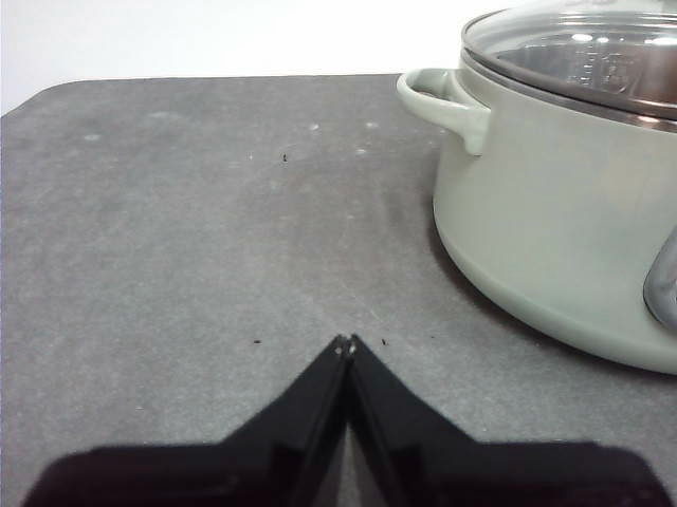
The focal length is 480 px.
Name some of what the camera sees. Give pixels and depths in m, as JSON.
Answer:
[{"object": "lid", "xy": [582, 54], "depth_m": 0.336}, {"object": "pot", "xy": [561, 222], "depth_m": 0.217}]

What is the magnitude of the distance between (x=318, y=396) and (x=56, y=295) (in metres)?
0.277

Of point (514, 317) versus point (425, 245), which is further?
point (425, 245)

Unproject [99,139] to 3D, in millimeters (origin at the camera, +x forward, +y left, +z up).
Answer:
(511, 261, 121)

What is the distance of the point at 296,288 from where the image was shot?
31.0 centimetres

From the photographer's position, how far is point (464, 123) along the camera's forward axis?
0.236 metres

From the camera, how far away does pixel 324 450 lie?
0.090 m

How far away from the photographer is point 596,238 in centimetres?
20.8

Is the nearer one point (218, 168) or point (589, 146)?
point (589, 146)

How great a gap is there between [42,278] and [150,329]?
0.326 feet

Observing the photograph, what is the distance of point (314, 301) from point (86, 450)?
0.141 meters

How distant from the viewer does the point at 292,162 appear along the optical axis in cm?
46.3

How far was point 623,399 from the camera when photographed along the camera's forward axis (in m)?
0.239

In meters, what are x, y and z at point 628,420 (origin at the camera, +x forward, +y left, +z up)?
(0.230, -0.134, -0.080)

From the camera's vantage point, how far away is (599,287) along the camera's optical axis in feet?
0.711

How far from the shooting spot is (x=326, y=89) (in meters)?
0.650

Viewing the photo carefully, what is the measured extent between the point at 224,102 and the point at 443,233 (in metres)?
0.411

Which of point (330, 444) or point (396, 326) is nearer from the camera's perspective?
point (330, 444)
